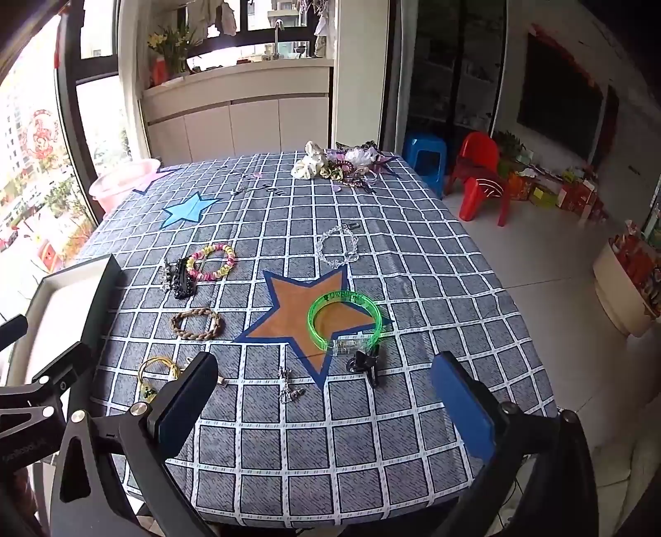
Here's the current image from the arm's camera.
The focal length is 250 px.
Farther one, the spot at pixel (368, 355) or the spot at pixel (348, 450)?
Answer: the spot at pixel (368, 355)
The spot at pixel (294, 466) — depth, in cm? No need to be exact.
Answer: about 17 cm
Is the spot at pixel (321, 379) nearer the camera than the spot at pixel (420, 297) is?
Answer: yes
Figure out whether the spot at pixel (415, 95) or the spot at pixel (326, 339) is nearer the camera.
Answer: the spot at pixel (326, 339)
